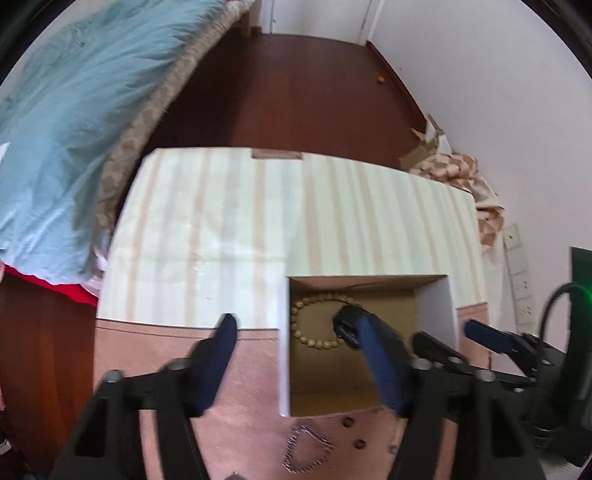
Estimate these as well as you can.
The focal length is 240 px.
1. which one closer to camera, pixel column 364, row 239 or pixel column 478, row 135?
pixel column 364, row 239
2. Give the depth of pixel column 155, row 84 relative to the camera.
approximately 35.0 centimetres
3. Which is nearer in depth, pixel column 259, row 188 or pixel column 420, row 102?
pixel column 259, row 188
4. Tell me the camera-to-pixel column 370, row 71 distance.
approximately 135.7 centimetres
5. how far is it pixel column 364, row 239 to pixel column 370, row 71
approximately 170.2 centimetres
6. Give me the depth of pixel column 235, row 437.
approximately 18.5 centimetres
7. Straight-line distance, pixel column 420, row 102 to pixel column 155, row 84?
approximately 134.0 centimetres
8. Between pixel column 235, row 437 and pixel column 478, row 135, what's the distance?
approximately 117.5 centimetres
